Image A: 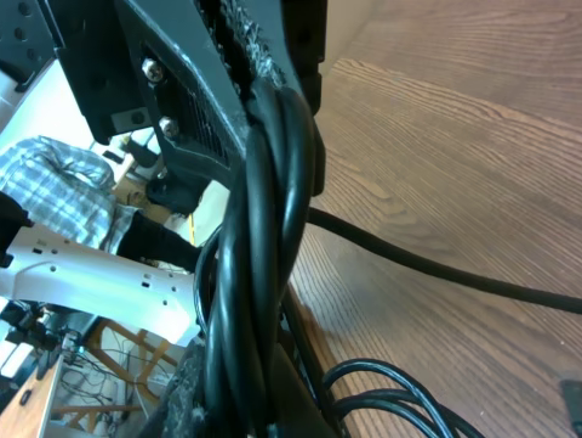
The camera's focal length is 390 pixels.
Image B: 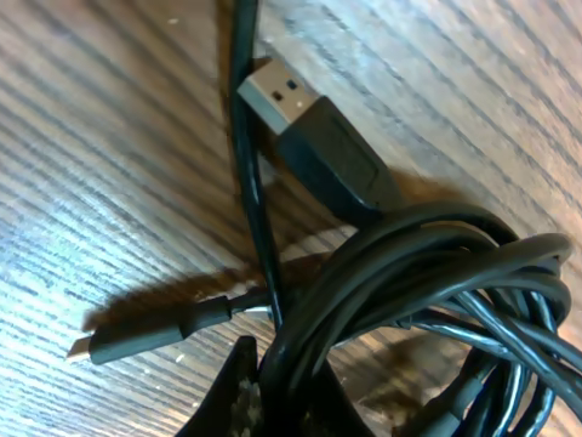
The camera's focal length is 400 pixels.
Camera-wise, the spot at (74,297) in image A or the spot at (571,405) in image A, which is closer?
The spot at (571,405) in image A is nearer the lens.
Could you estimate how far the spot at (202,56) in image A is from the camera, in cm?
That's 9.6 centimeters.
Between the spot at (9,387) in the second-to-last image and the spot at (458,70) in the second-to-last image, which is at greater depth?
It would be the spot at (9,387) in the second-to-last image.
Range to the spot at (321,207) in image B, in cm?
It's about 10.1 centimeters away.
